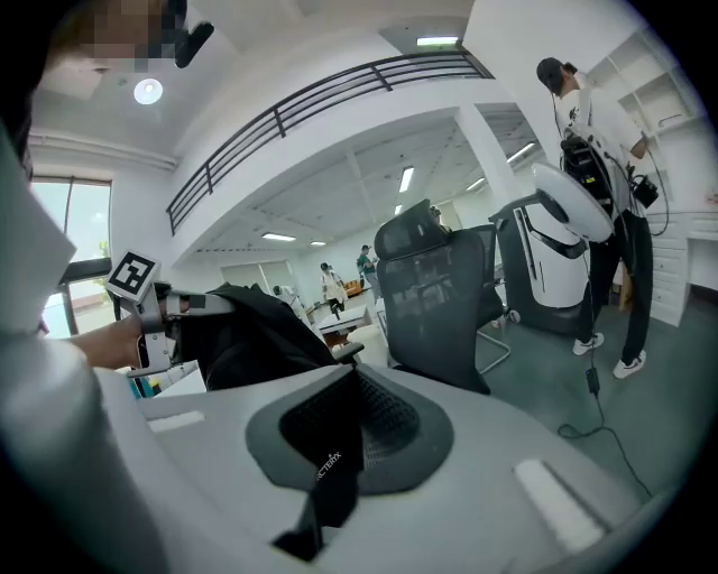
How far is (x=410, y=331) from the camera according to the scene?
688 mm

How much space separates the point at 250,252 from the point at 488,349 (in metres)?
5.849

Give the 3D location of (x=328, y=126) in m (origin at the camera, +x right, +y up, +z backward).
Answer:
(-0.320, 1.764, -1.481)

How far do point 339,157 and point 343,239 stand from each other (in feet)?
11.361

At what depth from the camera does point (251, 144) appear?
1.840 m

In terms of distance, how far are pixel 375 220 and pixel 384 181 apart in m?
2.003

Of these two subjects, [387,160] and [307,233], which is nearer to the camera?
[387,160]

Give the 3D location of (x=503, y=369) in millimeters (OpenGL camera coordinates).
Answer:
(1037, -608, -910)

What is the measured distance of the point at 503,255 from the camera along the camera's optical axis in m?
1.271

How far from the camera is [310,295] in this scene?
5958 millimetres

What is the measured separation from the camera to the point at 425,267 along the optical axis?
58.2cm

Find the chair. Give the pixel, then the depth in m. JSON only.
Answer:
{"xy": [436, 297], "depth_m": 0.553}

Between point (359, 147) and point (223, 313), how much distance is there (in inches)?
106.87

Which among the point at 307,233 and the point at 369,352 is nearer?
the point at 369,352

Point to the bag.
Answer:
(246, 336)

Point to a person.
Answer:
(635, 249)

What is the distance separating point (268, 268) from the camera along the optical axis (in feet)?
17.340

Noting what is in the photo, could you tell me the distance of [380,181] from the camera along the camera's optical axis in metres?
3.294

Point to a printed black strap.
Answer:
[332, 477]

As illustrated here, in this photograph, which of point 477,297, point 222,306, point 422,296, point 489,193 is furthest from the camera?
point 489,193

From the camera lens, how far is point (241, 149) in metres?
1.883
